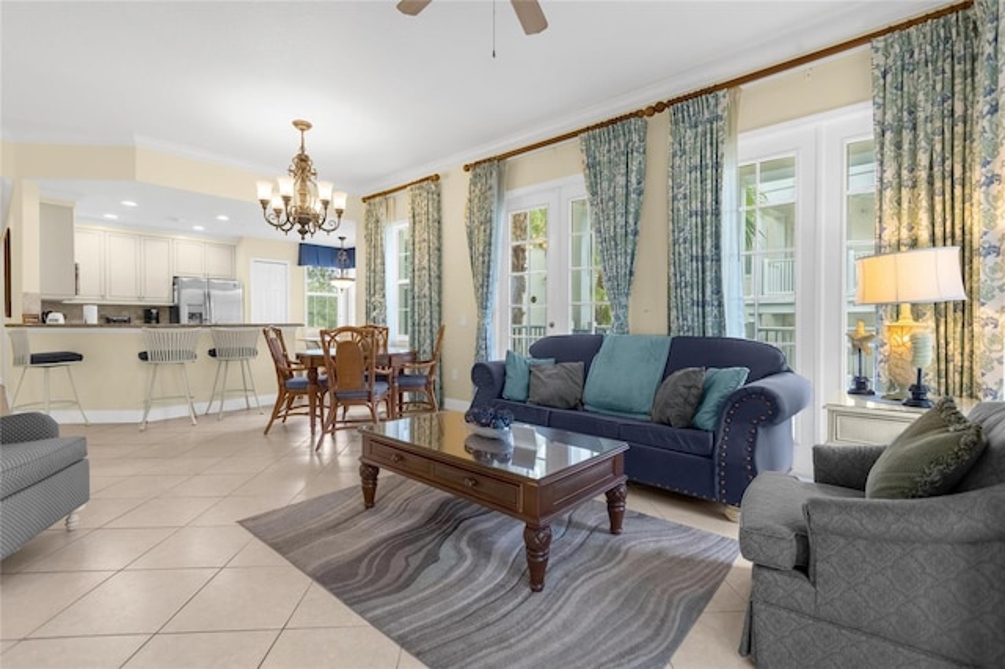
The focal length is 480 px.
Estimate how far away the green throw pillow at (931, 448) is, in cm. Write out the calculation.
Opposite edges: (865, 497), (958, 410)
Actual span ≈ 36.8 cm
Apparent span = sqrt((958 - 865)^2 + (497 - 410)^2) = 127 px
Distance from the camera = focal length * actual span / apparent span = 480 * 36.8 / 127 = 139.1 cm
